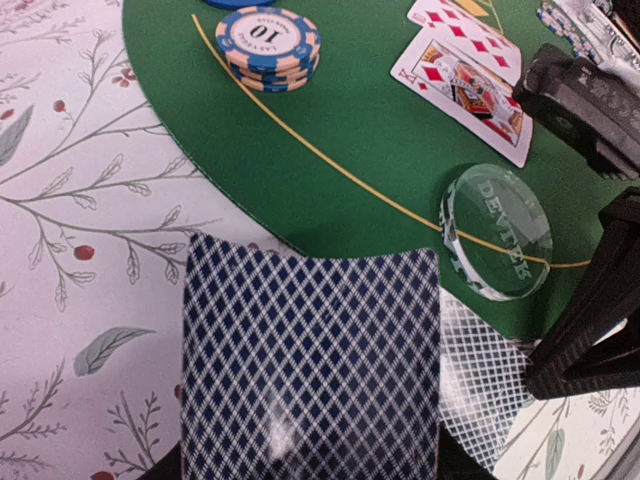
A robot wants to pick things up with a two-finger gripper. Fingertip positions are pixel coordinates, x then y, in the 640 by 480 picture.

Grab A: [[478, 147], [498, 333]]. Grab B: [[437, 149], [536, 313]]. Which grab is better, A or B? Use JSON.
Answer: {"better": "A", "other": "blocked"}

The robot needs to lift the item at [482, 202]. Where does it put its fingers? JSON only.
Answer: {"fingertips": [[422, 223], [553, 247]]}

